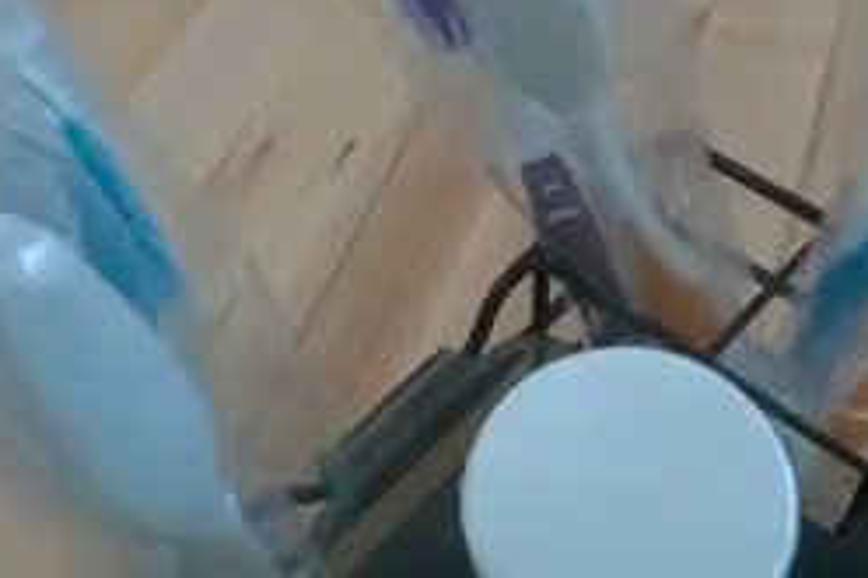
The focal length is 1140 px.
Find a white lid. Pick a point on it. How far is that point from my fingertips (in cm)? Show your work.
Where the fingertips would meet: pixel (605, 520), depth ≈ 11.0 cm
White lid: pixel (628, 485), depth ≈ 8.3 cm
Forward = object depth − fingertip depth = 8.3 − 11.0 = -2.7 cm
Right of the fingertips ≈ -0.1 cm
Down from the fingertips ≈ -0.7 cm
Total distance = √(forward² + right² + down²) = √((-2.7)² + (-0.1)² + (-0.7)²) = 2.8 cm
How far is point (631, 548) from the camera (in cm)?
8.0
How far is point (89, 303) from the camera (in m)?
0.10
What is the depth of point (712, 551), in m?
0.08
